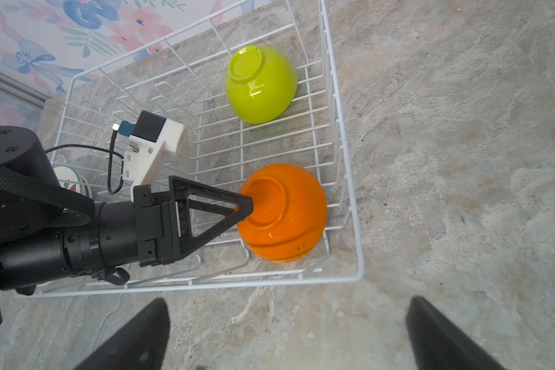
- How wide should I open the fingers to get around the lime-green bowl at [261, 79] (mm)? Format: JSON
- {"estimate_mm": 99}
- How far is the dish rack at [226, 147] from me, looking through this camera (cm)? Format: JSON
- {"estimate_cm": 42}
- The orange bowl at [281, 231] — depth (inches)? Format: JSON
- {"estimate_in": 10}
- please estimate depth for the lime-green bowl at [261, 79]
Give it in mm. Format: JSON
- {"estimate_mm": 332}
